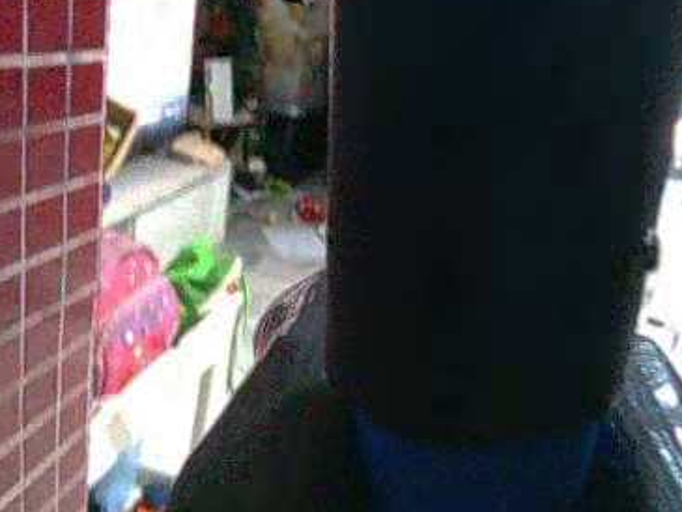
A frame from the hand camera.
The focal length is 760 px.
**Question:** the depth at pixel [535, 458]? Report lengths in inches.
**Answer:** 2.3 inches

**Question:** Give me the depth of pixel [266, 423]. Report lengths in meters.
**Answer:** 0.060 meters

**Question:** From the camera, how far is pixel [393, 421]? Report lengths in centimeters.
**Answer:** 6.1 centimeters

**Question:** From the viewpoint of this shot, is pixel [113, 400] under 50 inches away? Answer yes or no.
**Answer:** Yes

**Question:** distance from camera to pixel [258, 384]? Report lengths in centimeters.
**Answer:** 6.8 centimeters

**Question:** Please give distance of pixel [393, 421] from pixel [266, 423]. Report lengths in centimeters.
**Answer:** 1.0 centimeters

